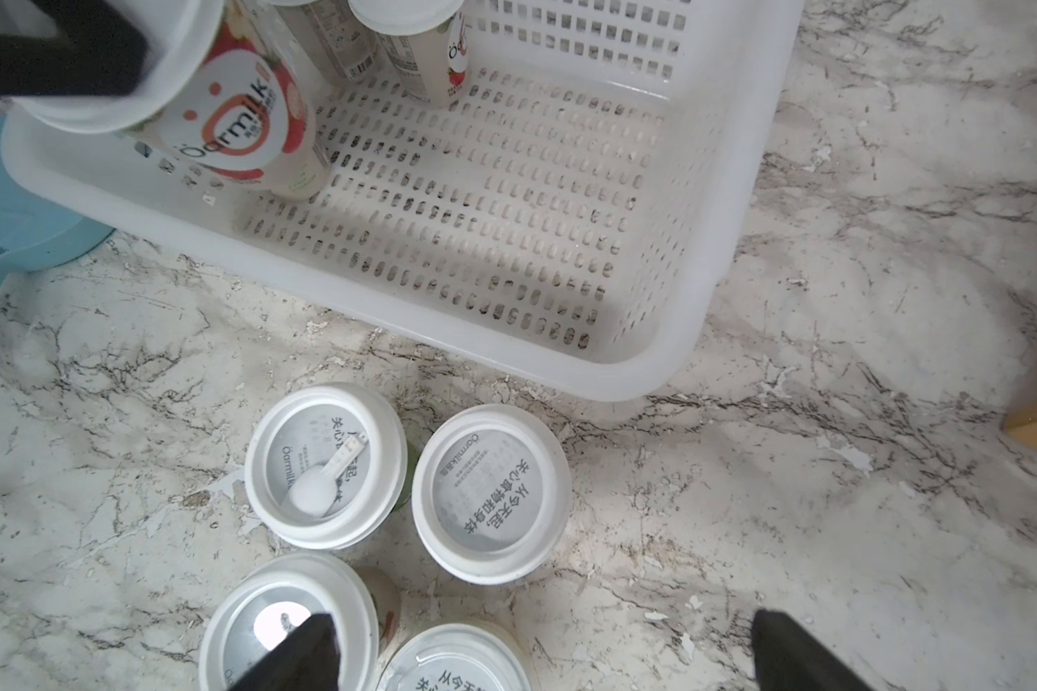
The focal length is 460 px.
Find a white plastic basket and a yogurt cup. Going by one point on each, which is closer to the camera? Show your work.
White plastic basket: pixel (524, 227), depth ≈ 30.8 cm
Yogurt cup: pixel (491, 489), depth ≈ 20.6 cm
Compare the depths: 20.6 < 30.8
Closer to the camera: yogurt cup
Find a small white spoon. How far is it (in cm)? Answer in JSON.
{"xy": [312, 494], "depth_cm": 20.7}
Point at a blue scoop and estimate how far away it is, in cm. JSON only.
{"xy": [3, 233], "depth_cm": 33.3}
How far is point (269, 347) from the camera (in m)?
0.30
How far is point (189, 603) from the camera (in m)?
0.27
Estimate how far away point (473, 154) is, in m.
0.33
